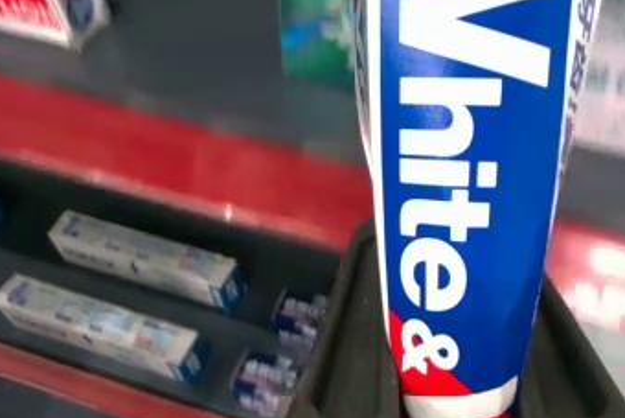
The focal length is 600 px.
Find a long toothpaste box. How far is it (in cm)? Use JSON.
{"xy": [98, 245], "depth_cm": 77.3}
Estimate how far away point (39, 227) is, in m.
0.838
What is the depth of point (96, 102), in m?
0.304
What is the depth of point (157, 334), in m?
0.716
